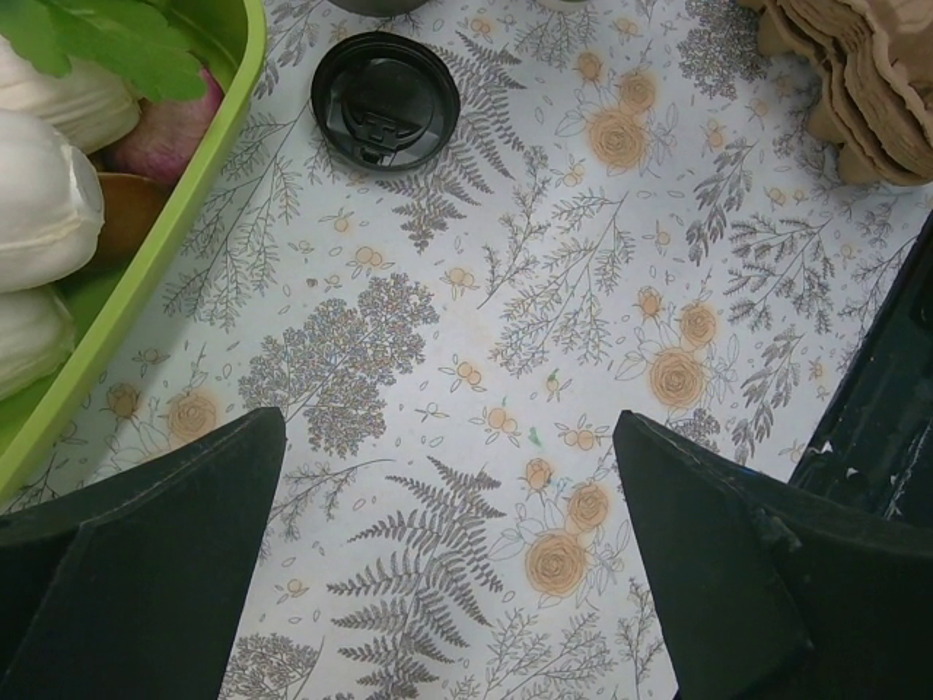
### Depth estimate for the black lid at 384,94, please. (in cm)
36.8 cm

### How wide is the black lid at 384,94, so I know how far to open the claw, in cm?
9.1 cm

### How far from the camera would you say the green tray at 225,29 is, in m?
0.327 m

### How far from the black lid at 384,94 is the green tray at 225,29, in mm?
98 mm

